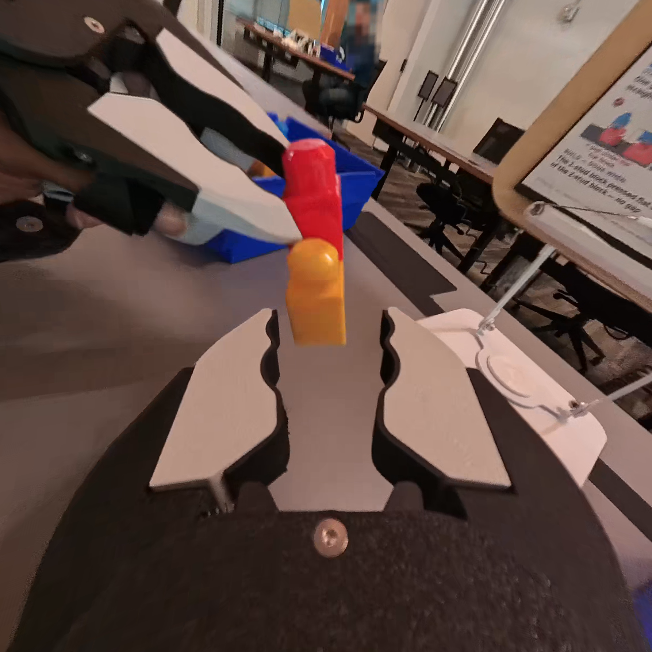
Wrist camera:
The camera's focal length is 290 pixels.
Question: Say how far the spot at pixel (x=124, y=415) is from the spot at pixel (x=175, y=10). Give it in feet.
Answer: about 11.5 ft

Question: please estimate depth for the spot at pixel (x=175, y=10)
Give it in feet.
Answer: about 7.8 ft

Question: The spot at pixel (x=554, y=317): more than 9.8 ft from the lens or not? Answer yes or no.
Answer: no

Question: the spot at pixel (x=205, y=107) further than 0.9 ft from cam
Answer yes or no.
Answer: no

